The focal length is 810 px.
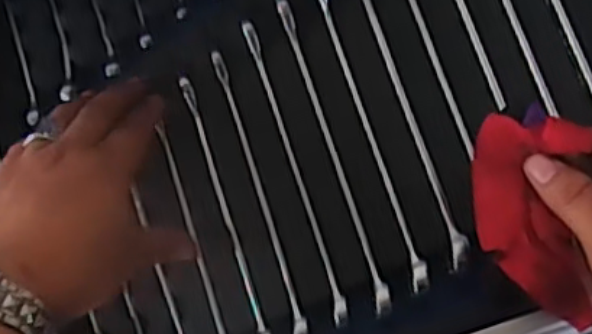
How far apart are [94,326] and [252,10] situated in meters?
0.222

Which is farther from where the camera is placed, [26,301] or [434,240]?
[434,240]

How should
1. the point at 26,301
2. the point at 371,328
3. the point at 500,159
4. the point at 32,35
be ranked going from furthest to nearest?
the point at 32,35 > the point at 371,328 > the point at 500,159 > the point at 26,301

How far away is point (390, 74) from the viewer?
0.518 metres

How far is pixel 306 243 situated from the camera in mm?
494

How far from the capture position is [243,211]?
0.499 m

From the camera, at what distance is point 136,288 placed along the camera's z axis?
490mm

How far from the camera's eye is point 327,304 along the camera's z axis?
48.3cm

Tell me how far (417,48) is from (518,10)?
0.233 feet

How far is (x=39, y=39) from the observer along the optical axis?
1.730 ft

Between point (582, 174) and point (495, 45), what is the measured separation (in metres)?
0.134

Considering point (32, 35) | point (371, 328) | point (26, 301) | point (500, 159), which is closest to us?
point (26, 301)

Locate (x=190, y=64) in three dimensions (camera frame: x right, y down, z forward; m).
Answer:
(-0.067, -0.065, 0.511)

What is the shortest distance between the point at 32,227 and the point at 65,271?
2.7 cm

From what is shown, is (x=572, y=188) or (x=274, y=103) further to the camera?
(x=274, y=103)

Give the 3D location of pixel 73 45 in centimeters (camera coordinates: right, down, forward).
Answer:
(-14.5, -7.9, 52.7)

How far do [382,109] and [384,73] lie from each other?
0.95 inches

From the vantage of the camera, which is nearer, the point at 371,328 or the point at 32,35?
the point at 371,328

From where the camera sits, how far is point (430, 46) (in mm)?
521

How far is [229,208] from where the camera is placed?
499 millimetres

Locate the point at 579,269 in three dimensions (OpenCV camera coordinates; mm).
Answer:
(149, 54, 423)

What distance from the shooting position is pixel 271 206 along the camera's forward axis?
0.500 meters

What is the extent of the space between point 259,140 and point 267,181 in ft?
0.086
